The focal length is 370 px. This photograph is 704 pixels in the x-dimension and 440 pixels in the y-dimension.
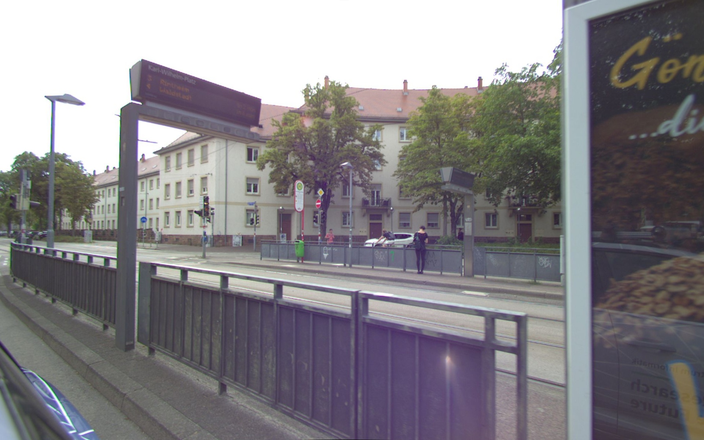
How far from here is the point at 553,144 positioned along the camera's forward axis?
64.5ft

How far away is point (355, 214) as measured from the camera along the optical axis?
38601 mm

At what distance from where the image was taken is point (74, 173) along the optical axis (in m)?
50.3

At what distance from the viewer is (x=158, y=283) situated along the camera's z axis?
34.9ft

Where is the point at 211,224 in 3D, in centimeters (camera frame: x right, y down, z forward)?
(-1237, 52, 3341)

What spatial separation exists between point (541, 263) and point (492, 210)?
29.6 meters

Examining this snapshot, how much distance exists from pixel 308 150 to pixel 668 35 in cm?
3167

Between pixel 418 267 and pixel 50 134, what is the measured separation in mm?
10265

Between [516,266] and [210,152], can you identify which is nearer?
[516,266]

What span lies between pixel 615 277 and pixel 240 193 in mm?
31136

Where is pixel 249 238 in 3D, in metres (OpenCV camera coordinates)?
(-9.27, 1.81, 35.11)

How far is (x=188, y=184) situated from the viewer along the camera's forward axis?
37198mm

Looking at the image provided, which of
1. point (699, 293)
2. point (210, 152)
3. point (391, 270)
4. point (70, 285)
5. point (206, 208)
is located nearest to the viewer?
point (70, 285)

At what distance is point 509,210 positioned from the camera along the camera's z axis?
3761cm

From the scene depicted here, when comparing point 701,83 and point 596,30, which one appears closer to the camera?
point 701,83

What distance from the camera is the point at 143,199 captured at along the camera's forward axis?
59.3m

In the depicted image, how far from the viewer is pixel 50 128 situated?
24.5 ft

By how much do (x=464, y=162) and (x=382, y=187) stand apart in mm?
17116

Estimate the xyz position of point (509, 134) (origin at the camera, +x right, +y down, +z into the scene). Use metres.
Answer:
(10.09, -5.05, 22.67)

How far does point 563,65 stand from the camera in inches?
53.7

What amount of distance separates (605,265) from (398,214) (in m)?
30.2

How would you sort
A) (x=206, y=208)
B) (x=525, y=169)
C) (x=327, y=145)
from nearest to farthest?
(x=206, y=208) < (x=525, y=169) < (x=327, y=145)

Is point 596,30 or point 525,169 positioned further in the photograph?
point 525,169
